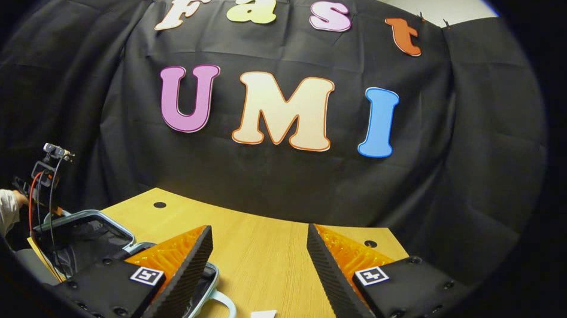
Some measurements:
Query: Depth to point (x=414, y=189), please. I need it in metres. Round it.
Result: It's about 0.78 metres away.
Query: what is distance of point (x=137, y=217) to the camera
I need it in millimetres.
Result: It's about 540 millimetres away.
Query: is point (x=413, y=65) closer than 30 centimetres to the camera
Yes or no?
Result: No
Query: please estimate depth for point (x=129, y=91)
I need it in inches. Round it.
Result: Approximately 28 inches.
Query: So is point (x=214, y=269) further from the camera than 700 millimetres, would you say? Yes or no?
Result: No
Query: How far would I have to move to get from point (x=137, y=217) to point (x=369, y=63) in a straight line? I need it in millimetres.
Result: About 1200 millimetres.
